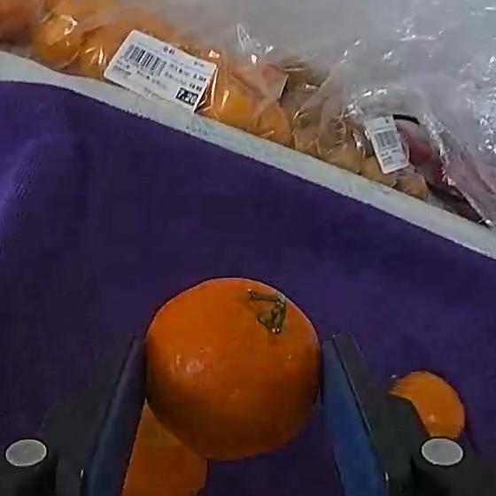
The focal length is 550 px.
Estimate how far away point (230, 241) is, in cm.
25.1
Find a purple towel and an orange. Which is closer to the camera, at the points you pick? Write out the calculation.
Purple towel: at (100, 208), depth ~ 22.0 cm
Orange: at (233, 352), depth ~ 10.8 cm
Comparison: 10.8 < 22.0
Closer to the camera: orange
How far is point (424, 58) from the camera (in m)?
0.362
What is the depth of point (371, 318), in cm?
26.1
